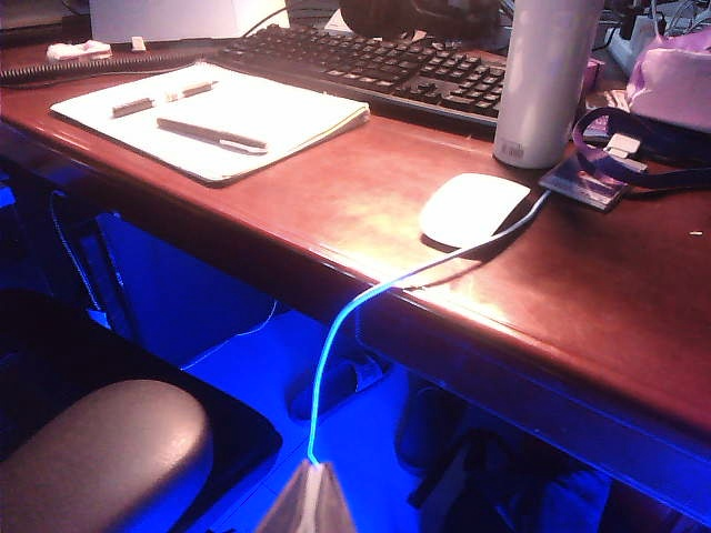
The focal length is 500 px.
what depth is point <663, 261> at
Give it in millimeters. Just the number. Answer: 346
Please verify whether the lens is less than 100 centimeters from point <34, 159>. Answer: Yes.
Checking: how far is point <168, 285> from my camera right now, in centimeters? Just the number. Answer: 117.0
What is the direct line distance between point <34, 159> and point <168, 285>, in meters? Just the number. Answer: 0.614
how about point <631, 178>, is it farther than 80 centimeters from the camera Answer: No.
